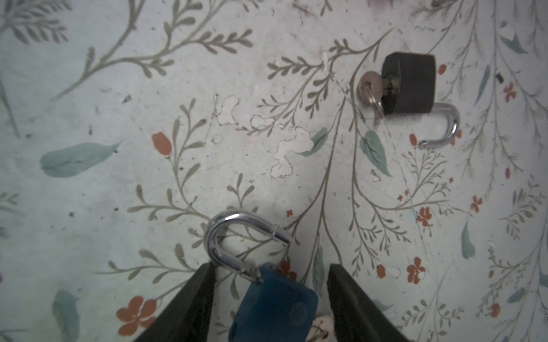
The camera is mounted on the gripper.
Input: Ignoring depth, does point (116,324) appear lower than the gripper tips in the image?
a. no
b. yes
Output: b.
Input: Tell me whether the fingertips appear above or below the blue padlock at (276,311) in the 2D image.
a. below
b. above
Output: b.
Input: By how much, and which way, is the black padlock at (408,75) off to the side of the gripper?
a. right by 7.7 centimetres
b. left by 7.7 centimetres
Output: a.
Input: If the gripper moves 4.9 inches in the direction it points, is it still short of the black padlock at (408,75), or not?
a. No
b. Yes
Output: a.
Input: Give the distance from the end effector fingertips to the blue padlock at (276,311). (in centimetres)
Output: 1.7 centimetres
